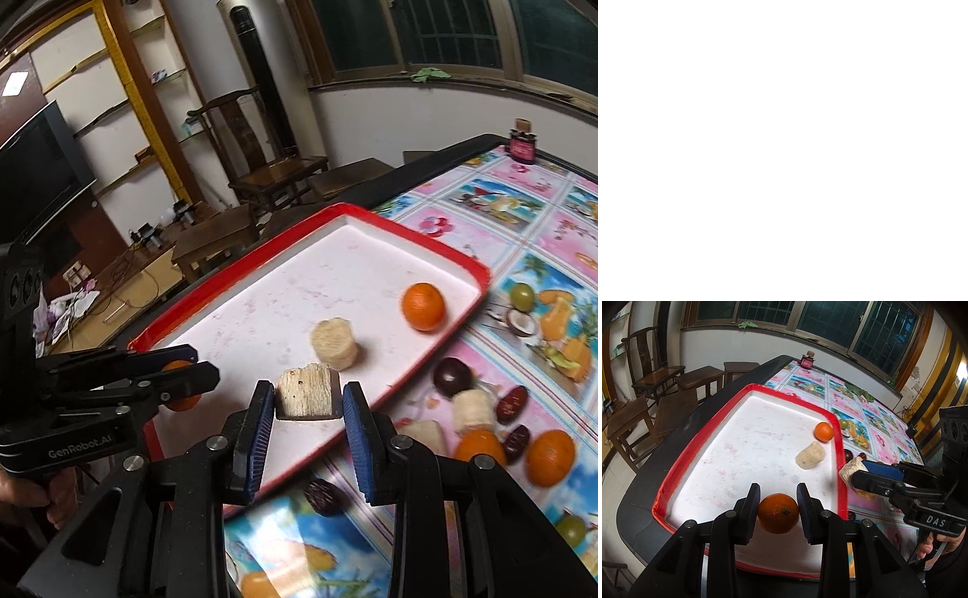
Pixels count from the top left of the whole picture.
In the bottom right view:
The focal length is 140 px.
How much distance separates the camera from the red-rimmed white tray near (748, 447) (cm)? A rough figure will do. 21 centimetres.
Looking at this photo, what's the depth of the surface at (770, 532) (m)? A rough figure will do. 0.10 metres.
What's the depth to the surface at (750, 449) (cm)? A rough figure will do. 20 centimetres.
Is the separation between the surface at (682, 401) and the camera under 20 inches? No.
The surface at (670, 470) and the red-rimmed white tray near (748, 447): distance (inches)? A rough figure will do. 5 inches.
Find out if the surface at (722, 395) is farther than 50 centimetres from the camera No.
